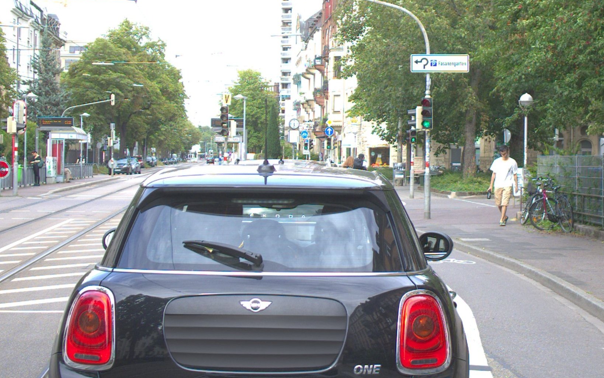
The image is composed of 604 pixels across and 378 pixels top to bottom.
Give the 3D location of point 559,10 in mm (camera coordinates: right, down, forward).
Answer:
(4117, -2844, 20152)

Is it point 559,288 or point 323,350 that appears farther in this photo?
point 559,288

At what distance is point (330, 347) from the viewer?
466 cm

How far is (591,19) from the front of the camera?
58.4 ft

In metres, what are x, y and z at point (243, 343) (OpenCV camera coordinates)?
(-0.21, 0.56, 4.66)

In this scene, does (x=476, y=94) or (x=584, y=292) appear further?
(x=476, y=94)

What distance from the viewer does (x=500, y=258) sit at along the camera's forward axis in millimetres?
19044

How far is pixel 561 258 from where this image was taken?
59.3ft

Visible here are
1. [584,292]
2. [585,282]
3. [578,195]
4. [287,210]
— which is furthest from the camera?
[578,195]

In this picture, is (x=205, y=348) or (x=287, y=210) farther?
(x=287, y=210)

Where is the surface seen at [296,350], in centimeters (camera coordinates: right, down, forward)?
(-2, 59, 466)

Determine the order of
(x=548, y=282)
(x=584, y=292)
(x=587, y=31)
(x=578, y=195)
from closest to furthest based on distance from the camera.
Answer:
(x=584, y=292) → (x=548, y=282) → (x=587, y=31) → (x=578, y=195)

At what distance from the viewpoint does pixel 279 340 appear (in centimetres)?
471

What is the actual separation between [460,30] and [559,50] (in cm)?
3299

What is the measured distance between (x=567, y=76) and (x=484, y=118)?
34372 mm

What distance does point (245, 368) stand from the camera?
4600 millimetres

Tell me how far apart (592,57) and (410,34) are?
35.7m

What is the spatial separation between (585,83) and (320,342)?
47.4 feet

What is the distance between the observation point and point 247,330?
4641 mm

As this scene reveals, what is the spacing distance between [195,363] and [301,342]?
40cm

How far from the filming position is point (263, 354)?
178 inches

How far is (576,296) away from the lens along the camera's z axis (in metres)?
14.0

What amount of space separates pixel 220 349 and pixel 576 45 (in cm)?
1492
